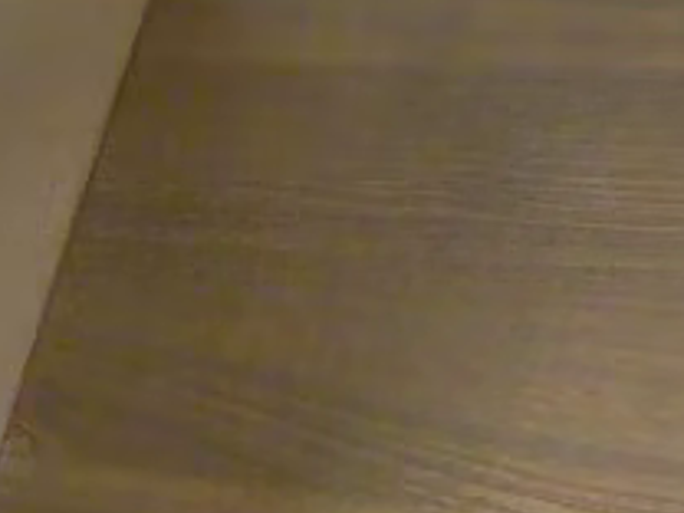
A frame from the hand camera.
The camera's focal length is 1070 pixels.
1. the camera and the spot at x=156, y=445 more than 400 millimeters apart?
Yes
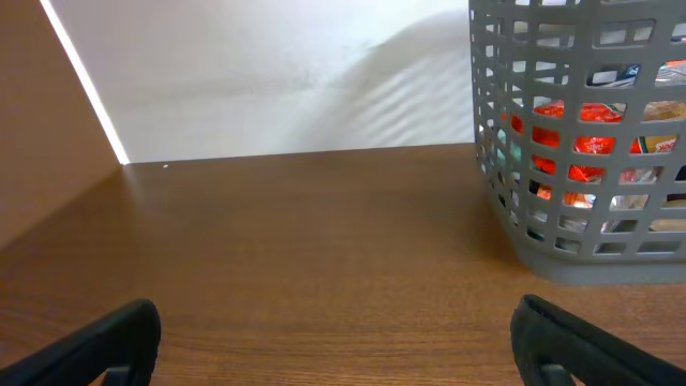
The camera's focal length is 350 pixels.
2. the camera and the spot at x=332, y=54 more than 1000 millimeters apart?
No
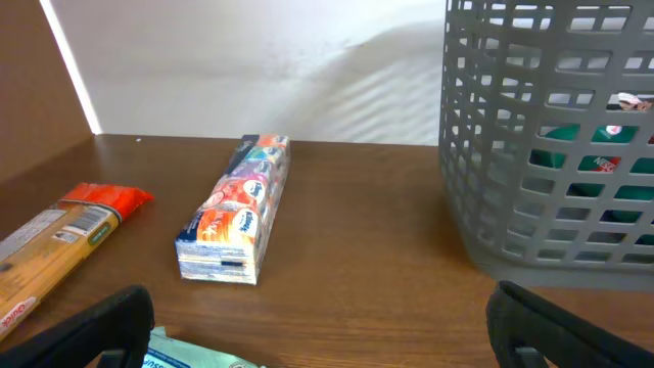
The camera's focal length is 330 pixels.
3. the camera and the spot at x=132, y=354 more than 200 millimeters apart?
No
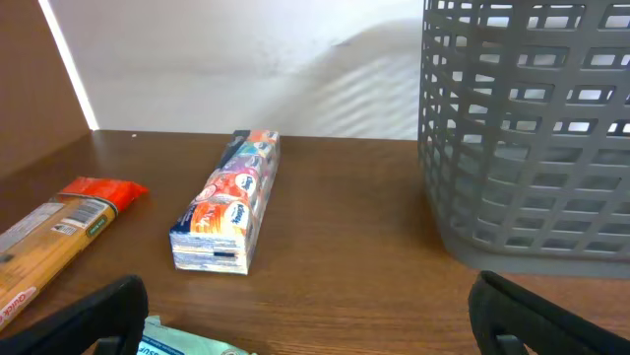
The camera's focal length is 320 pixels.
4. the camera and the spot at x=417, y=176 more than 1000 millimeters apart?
No
